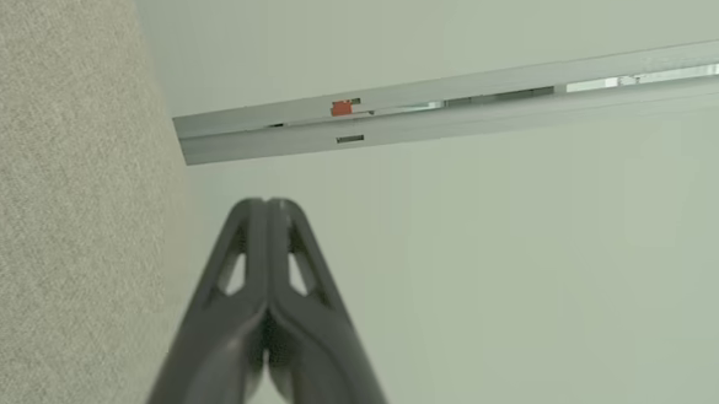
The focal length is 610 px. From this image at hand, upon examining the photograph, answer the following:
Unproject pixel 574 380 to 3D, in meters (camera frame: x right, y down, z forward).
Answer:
(0.336, 0.282, 1.027)

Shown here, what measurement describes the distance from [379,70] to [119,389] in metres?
0.541

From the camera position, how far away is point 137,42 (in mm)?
370

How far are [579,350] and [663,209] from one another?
26.2cm

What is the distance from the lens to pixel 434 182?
2.724ft

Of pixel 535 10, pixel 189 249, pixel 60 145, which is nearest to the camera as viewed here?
pixel 60 145

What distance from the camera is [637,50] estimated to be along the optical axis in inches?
29.19

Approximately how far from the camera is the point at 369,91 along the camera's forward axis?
0.756 m

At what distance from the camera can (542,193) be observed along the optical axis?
84.5 centimetres

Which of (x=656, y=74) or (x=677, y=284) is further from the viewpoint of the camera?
(x=677, y=284)

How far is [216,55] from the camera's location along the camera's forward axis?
0.721m

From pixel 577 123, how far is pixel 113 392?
67.0 centimetres

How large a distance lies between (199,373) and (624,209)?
87.7 cm

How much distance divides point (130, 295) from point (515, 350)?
791 mm

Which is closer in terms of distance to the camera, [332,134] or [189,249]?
[189,249]

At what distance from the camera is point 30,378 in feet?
0.714

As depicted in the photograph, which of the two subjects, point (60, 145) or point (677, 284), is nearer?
point (60, 145)

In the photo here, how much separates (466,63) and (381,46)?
0.103 metres

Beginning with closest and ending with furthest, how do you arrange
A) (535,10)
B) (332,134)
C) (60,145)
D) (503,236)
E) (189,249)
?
(60,145) → (189,249) → (535,10) → (332,134) → (503,236)

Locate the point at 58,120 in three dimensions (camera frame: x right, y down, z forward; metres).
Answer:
(-0.138, -0.038, 0.255)

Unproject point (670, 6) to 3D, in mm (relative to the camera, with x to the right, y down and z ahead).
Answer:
(340, -218, 717)

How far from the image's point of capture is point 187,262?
1.370ft

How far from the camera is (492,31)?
0.722 meters
